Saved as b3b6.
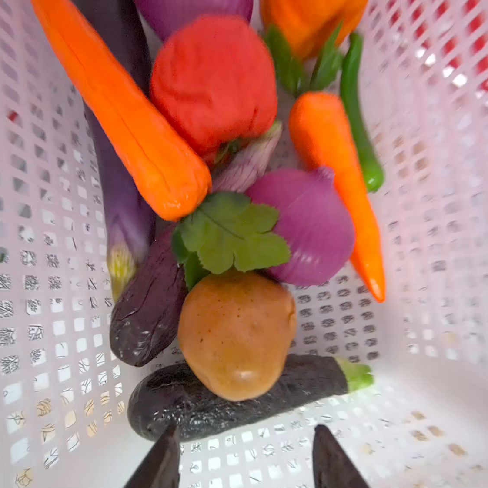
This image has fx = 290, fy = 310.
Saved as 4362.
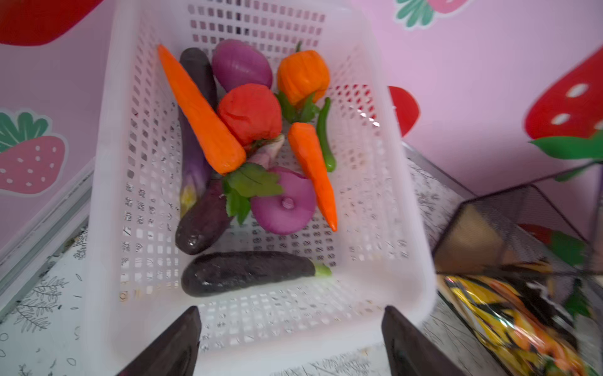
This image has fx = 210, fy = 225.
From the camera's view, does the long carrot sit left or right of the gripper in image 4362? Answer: left
